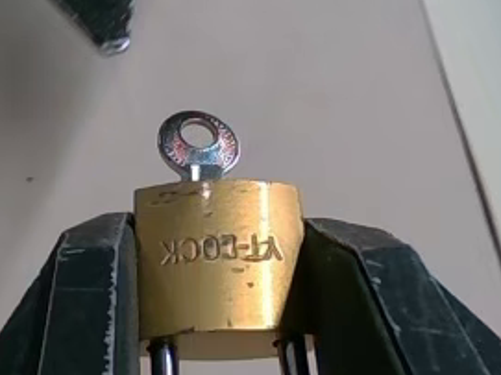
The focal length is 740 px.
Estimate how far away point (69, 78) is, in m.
0.22
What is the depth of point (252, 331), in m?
0.09
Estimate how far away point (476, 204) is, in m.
0.30
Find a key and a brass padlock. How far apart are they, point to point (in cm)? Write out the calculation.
Key: pixel (196, 148), depth ~ 10.7 cm
Brass padlock: pixel (217, 257), depth ~ 9.3 cm
Offset in the image plane ~ 1.5 cm
Depth offset = 10.7 - 9.3 = 1.4 cm
Straight-line distance = sqrt(offset in the image plane**2 + depth offset**2) = sqrt(1.5**2 + 1.4**2) = 2.1 cm
